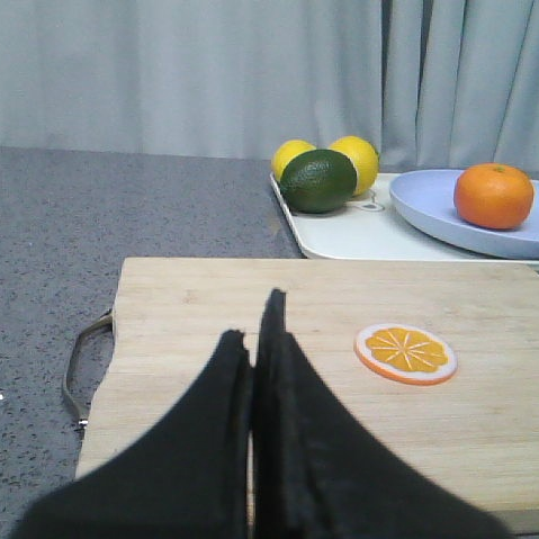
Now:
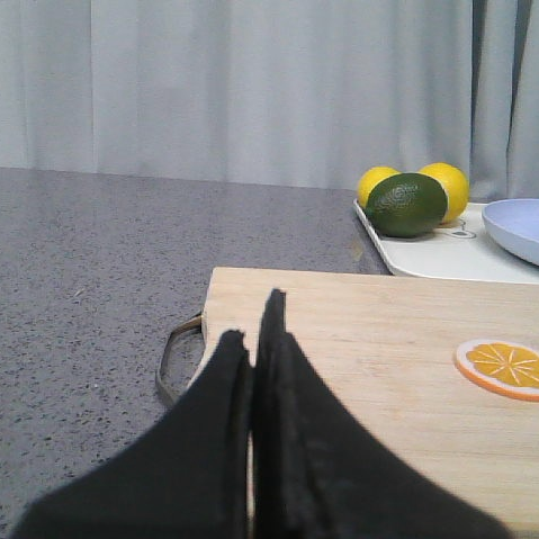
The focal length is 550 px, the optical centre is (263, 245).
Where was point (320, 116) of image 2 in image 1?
[235, 86]
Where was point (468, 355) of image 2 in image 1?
[367, 341]
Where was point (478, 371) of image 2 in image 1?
[375, 358]
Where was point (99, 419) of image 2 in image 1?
[3, 434]
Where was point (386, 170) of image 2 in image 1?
[300, 144]
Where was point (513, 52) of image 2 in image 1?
[421, 22]
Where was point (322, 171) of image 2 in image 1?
[239, 142]
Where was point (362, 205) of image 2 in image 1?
[277, 180]
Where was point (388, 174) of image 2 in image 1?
[302, 150]
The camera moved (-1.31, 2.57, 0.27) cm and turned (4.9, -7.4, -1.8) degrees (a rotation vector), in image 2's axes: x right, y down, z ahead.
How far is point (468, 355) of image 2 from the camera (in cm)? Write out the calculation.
Match in image 1: (367, 341)
Lens distortion: small
Without the rotation = (367, 341) rotated by (-4.9, 7.4, 1.8) degrees = (442, 399)
Parallax in y = 399 - 355 = 44 px
Pixels from centre = 399 - 245 = 154 px
Depth = (focal length * move down - pixels from centre * move ahead) / parallax = (550 * 2.57 - 154 * 0.27) / 44 = (1413.5 - 41.58) / 44 = 1371.92 / 44 = 31.2 cm
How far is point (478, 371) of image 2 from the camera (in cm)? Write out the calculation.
Match in image 1: (375, 358)
Lens distortion: small
Without the rotation = (375, 358) rotated by (-4.9, 7.4, 1.8) degrees = (450, 418)
Parallax in y = 418 - 371 = 47 px
Pixels from centre = 418 - 245 = 173 px
Depth = (focal length * move down - pixels from centre * move ahead) / parallax = (550 * 2.57 - 173 * 0.27) / 47 = (1413.5 - 46.71) / 47 = 1366.79 / 47 = 29.1 cm
